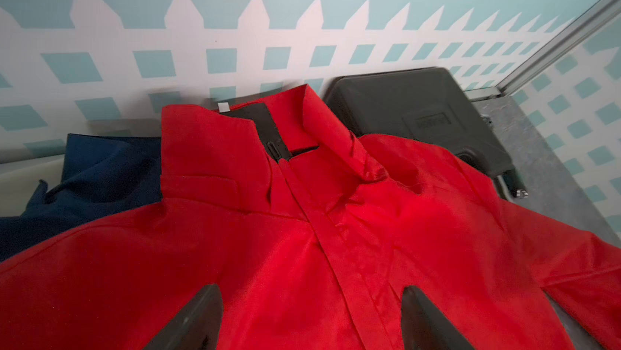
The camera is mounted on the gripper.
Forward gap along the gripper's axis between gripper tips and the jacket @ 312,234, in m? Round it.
About 0.10 m, forward only.
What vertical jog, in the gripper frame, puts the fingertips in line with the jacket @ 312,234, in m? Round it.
The gripper should go 0.06 m down.
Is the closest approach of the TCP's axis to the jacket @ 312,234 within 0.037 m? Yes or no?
No
